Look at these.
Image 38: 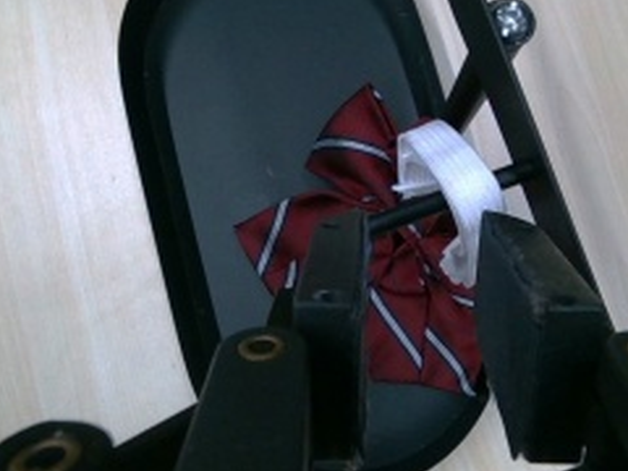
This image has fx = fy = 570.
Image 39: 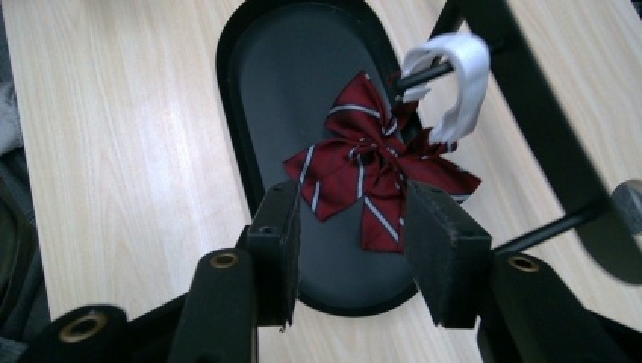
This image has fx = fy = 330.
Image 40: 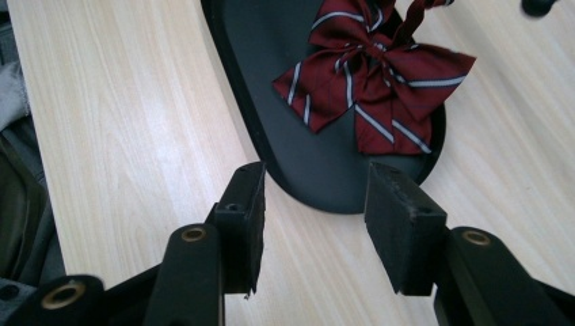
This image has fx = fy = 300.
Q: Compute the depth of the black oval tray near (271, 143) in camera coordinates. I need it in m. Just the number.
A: 0.262
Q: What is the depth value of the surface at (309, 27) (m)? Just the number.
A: 0.283
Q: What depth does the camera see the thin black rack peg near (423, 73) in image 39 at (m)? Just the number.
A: 0.118
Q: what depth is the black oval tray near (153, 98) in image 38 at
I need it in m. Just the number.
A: 0.315
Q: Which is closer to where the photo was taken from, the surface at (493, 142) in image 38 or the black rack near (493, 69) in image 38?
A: black rack near (493, 69) in image 38
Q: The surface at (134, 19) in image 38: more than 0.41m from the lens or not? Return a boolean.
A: False
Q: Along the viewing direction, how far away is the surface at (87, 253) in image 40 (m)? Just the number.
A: 0.255
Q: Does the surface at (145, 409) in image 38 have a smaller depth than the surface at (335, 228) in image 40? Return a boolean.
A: False
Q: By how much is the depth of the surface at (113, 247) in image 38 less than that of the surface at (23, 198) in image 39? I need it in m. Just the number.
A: 0.072
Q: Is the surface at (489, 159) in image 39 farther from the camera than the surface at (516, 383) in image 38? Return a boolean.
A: True
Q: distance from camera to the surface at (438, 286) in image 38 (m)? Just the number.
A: 0.277
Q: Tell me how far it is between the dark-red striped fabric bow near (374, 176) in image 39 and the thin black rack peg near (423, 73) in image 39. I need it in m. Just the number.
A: 0.165
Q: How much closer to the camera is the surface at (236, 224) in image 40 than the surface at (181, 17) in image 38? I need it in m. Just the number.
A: 0.246
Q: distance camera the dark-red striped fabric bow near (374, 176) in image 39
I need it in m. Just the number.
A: 0.278
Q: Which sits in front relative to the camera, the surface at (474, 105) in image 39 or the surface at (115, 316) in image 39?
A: surface at (115, 316) in image 39
